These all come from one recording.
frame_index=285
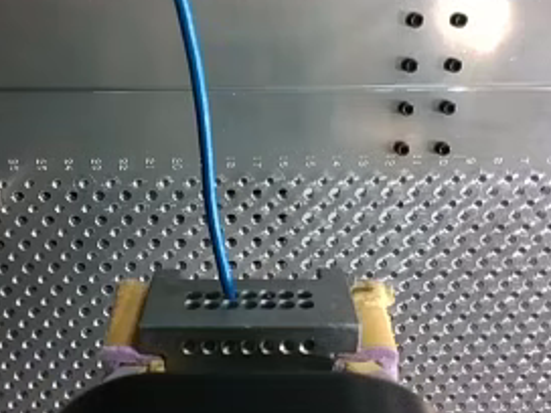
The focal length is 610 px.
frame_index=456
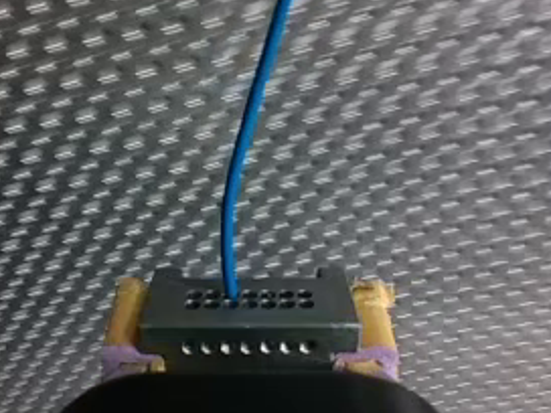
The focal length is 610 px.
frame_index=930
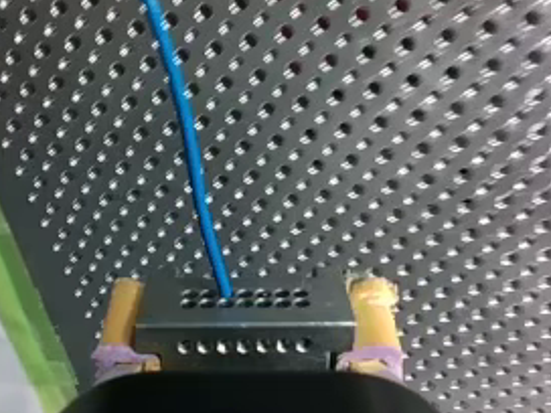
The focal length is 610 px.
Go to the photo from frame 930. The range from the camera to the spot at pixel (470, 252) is 37.6 centimetres.
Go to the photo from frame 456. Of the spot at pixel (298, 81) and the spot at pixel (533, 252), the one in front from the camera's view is the spot at pixel (298, 81).
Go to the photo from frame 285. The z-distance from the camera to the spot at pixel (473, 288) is 50.5 centimetres.
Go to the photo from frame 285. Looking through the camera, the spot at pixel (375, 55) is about 43.3 centimetres away.
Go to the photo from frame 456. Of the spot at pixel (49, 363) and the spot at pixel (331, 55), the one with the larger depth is the spot at pixel (49, 363).
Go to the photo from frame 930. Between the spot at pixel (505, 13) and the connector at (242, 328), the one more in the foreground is the connector at (242, 328).
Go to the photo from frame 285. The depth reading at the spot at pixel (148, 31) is 41.6 centimetres.
